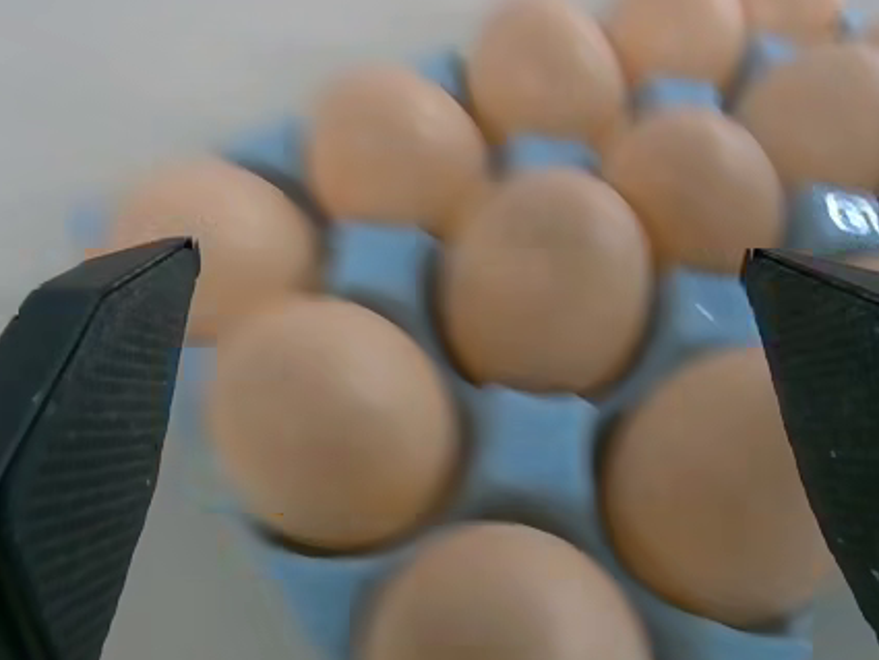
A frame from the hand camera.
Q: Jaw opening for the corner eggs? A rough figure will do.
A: 0.04m
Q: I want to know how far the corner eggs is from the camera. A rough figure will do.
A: 0.12m
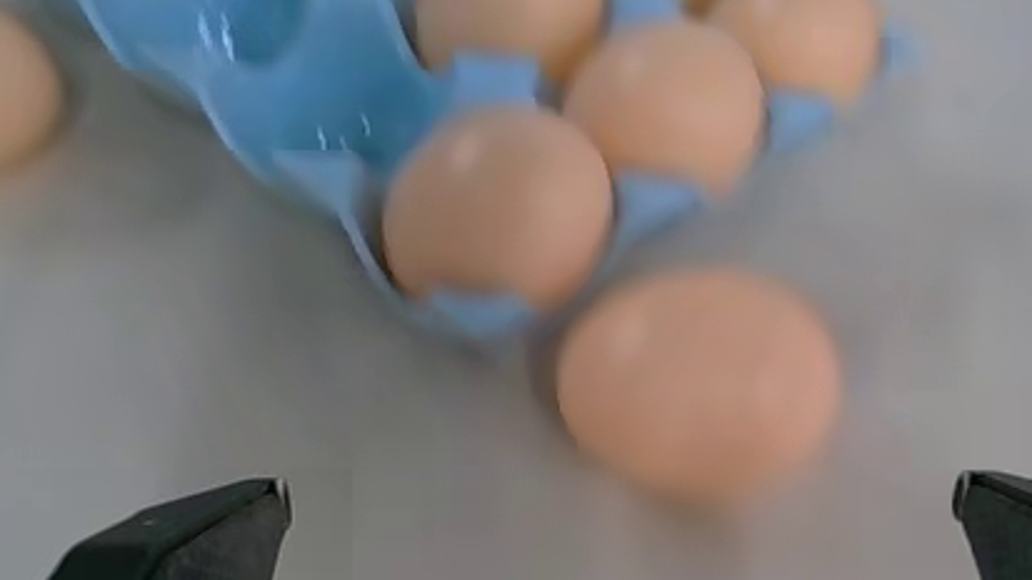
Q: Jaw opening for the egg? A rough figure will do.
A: 0.05m
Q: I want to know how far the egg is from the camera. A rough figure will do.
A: 0.19m
